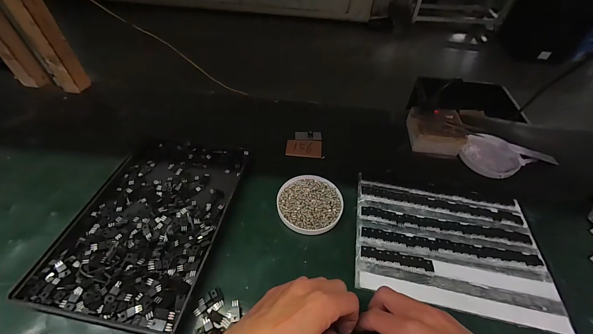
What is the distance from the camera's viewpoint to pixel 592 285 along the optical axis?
33.5cm

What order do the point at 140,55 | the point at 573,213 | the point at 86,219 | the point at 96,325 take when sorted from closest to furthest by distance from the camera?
the point at 96,325 → the point at 86,219 → the point at 573,213 → the point at 140,55

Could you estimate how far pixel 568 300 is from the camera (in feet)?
1.055

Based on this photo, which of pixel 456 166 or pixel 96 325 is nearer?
pixel 96 325

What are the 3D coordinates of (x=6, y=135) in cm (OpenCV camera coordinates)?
(-54.1, -5.9, 49.5)

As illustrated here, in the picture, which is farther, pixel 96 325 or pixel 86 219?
pixel 86 219

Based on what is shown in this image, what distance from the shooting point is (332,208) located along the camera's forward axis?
0.394 m

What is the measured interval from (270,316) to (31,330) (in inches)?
11.12

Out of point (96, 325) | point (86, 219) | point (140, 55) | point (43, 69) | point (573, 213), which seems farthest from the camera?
point (140, 55)

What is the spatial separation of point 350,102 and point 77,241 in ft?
5.858

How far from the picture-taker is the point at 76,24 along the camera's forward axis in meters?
1.458

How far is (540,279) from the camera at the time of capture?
0.334 m

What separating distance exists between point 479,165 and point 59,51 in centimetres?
83.2

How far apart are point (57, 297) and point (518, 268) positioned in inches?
21.96

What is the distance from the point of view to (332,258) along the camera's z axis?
355 millimetres

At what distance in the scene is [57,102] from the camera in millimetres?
577

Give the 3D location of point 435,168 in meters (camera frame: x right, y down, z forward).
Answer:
(0.276, 0.002, 0.529)

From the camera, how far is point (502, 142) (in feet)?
1.648

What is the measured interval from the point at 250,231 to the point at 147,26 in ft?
6.890

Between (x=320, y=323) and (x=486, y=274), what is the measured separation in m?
0.249

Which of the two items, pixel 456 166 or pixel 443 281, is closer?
pixel 443 281

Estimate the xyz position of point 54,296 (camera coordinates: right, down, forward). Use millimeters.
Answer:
(-271, 146, 297)

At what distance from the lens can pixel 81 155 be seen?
0.476 metres
